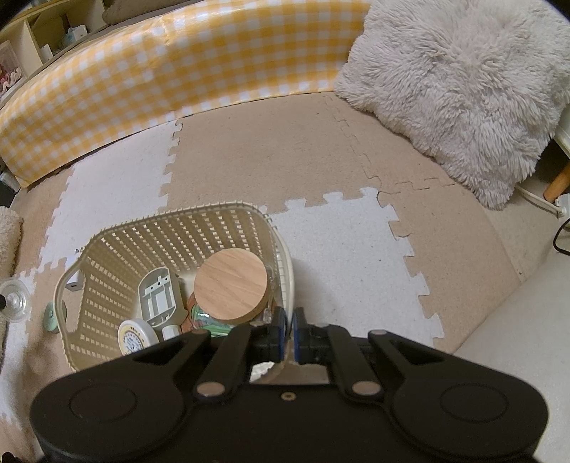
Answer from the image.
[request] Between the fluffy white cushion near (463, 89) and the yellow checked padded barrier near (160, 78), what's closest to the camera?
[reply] The nearer one is the fluffy white cushion.
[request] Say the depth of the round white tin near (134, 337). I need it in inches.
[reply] The camera is 8.2 in from the round white tin near (134, 337).
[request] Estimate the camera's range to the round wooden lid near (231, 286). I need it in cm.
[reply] Maybe 21.9 cm.
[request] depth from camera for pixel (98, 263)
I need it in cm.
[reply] 20.9 cm or so.
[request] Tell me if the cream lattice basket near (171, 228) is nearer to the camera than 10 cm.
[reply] No
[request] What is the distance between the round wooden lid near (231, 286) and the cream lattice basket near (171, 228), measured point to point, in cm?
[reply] They're about 7.4 cm apart.
